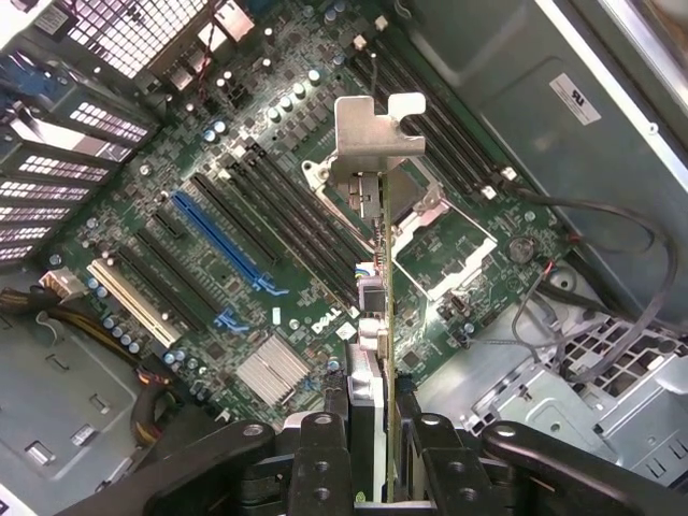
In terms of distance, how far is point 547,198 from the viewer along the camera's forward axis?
0.951 ft

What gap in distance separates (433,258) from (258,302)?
143 millimetres

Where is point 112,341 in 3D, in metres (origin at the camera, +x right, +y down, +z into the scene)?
(-0.179, 0.061, 0.327)

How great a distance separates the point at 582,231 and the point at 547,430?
152 mm

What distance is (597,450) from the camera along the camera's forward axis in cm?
27.5

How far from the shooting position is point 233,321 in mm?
334

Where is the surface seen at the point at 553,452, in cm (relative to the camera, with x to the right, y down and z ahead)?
(4.6, 4.2, 9.2)

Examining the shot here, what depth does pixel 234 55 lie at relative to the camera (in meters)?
0.31

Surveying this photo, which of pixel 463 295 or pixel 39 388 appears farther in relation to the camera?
pixel 463 295

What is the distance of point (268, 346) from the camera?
1.097ft

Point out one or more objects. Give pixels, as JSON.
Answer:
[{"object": "thin flat gpu", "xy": [371, 305]}]

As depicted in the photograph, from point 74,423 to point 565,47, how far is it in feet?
1.11

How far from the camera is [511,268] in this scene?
1.112 feet

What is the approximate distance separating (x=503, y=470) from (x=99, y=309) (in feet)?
1.08

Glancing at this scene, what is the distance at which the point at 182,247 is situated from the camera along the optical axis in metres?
0.33

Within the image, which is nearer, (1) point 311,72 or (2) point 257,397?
(1) point 311,72

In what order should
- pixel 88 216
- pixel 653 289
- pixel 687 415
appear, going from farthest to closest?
pixel 88 216 → pixel 653 289 → pixel 687 415

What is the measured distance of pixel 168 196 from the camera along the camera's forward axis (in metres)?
0.33
